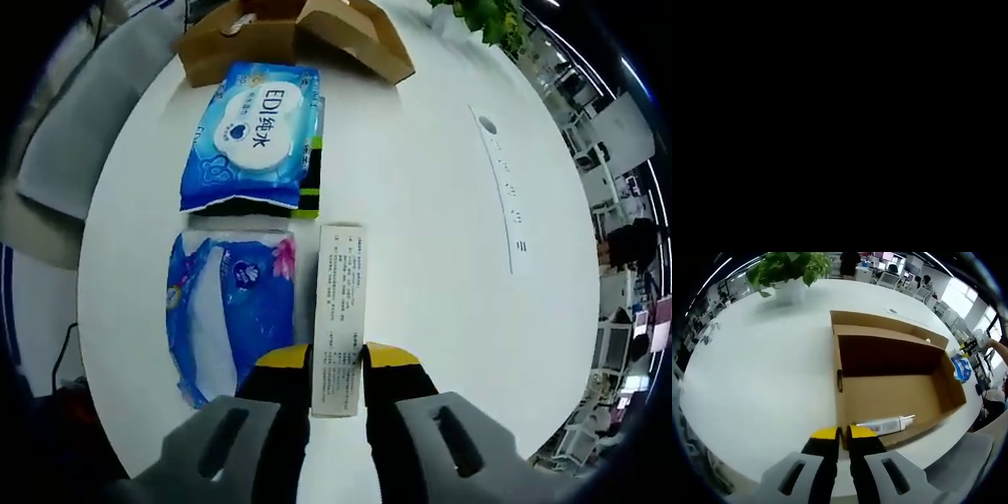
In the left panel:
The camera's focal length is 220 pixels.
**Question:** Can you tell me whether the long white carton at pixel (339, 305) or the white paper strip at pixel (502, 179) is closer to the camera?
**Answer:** the long white carton

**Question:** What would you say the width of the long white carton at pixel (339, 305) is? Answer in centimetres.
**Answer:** 2.6 centimetres

